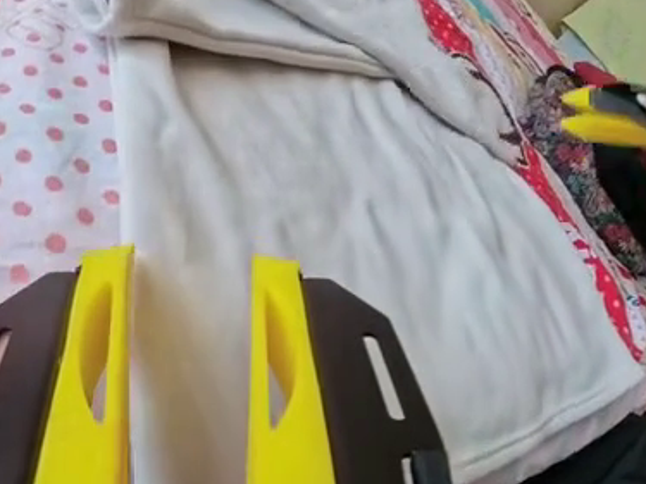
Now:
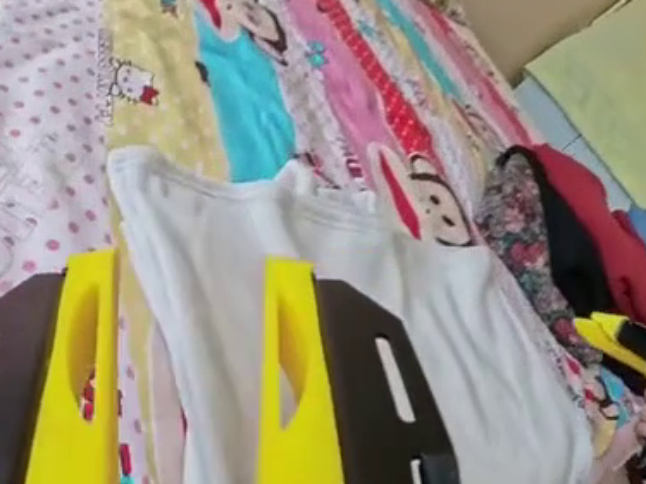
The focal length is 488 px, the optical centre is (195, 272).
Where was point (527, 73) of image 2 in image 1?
[566, 26]
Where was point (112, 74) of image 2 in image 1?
out of view
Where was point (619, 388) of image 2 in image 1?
out of view
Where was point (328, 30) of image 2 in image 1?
out of view
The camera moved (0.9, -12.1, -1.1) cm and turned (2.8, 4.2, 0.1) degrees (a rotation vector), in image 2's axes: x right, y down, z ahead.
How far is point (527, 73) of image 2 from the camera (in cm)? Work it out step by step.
Match in image 1: (566, 26)
Lens distortion: too large to triangulate
Estimated depth ~ 199.0 cm
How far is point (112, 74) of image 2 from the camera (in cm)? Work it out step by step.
Match in image 1: out of view, so can't triangulate
Estimated depth ~ 42.7 cm
